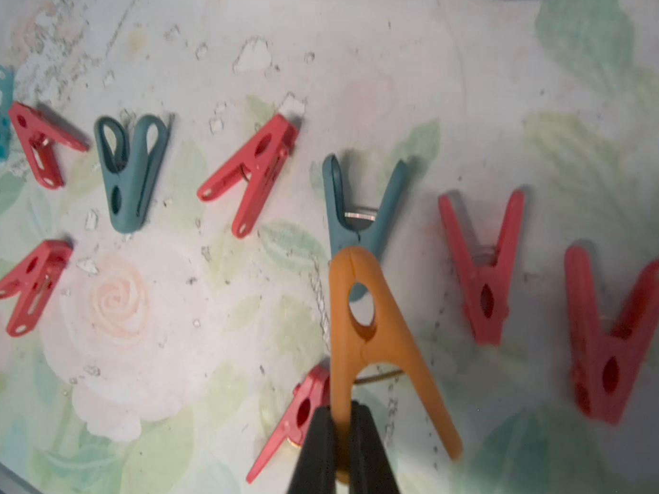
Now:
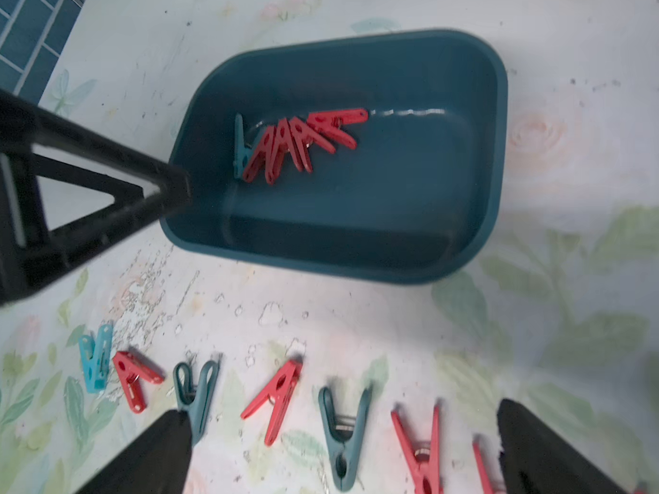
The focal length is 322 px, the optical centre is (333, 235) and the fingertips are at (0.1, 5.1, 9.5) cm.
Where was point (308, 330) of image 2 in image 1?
[312, 81]
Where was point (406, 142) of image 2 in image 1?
out of view
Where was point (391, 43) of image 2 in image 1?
out of view
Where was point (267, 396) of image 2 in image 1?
[240, 167]
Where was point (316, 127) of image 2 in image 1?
out of view
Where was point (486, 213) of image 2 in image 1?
out of view
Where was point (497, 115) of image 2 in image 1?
out of view
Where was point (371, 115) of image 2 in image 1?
out of view
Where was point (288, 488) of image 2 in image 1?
[264, 296]
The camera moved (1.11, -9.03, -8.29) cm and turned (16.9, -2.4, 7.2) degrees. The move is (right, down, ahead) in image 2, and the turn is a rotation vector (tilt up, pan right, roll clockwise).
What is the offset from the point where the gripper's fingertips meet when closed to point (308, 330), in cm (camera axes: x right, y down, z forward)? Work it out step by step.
Same point in image 1: (312, 81)
Lens distortion: small, but non-square pixels can throw off triangulation
Depth by eye ≈ 25.4 cm
Right of the camera ≈ -2.0 cm
Down from the camera ≈ 7.0 cm
From the fingertips = (right, down, depth) - fingertips = (-2.0, 7.0, 25.4) - (0.1, 5.1, 9.5) = (-2.1, 1.9, 15.9) cm
Between the fingers? no
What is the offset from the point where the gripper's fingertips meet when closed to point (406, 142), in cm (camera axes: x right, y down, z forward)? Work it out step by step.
Same point in image 1: out of view, so can't triangulate
Depth by eye ≈ 27.3 cm
Right of the camera ≈ 6.2 cm
Down from the camera ≈ -7.3 cm
From the fingertips = (right, down, depth) - fingertips = (6.2, -7.3, 27.3) - (0.1, 5.1, 9.5) = (6.1, -12.4, 17.8) cm
Between the fingers? no
